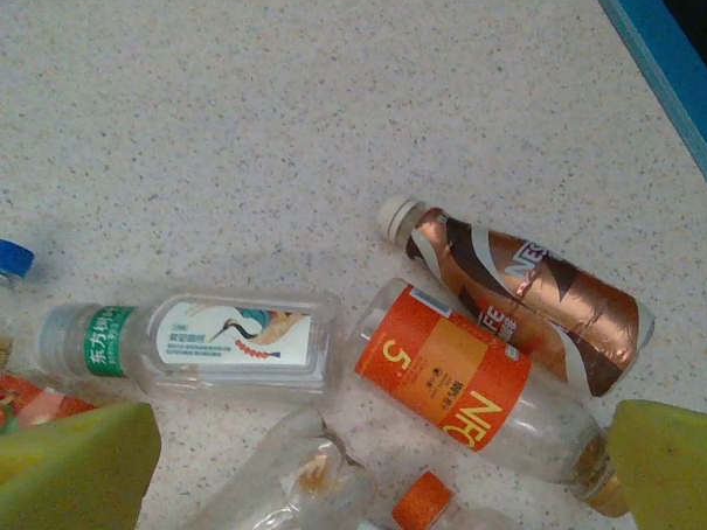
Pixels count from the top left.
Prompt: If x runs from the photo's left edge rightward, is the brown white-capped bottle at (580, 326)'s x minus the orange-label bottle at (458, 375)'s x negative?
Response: no

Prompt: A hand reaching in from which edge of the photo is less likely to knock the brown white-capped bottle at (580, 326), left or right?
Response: left

